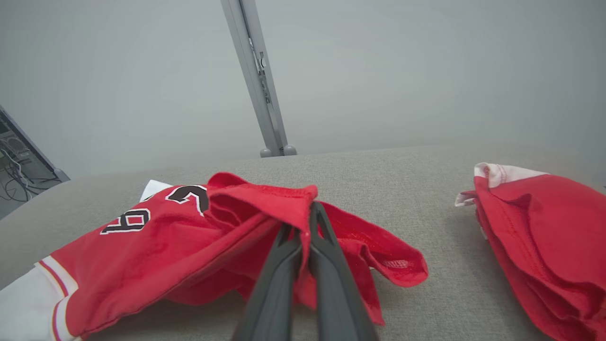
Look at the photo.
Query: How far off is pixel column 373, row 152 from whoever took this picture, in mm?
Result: 414 millimetres
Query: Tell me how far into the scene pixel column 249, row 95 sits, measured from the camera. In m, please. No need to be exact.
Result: 0.65 metres
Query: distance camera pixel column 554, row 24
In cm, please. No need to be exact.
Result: 43 centimetres
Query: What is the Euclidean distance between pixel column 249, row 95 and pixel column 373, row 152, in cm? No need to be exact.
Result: 41 centimetres
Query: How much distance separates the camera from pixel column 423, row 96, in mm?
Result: 574 millimetres
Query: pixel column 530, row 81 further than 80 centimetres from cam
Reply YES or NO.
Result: NO
